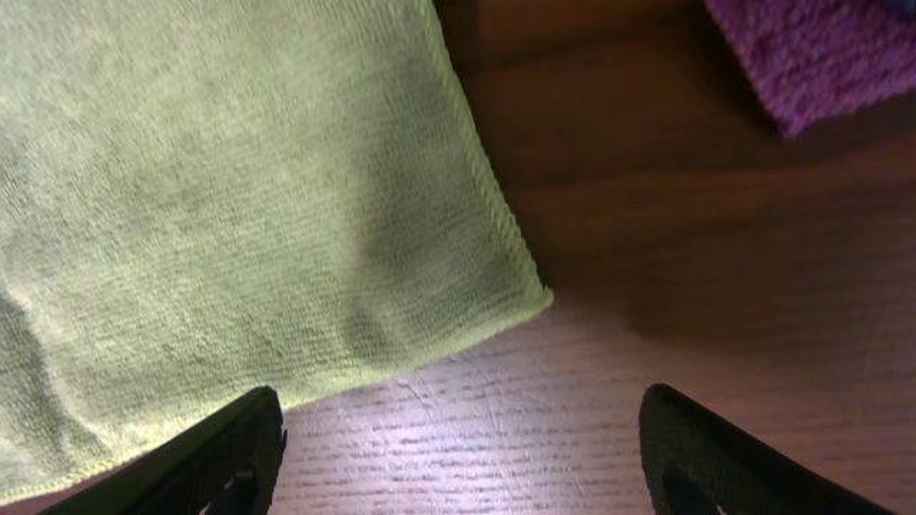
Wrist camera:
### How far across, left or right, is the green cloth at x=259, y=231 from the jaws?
Roughly 5.3 cm left.

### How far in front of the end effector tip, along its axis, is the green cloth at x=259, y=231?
Still 4.5 cm.

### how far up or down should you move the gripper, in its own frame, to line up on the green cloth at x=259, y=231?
Move the gripper 2.5 cm up.

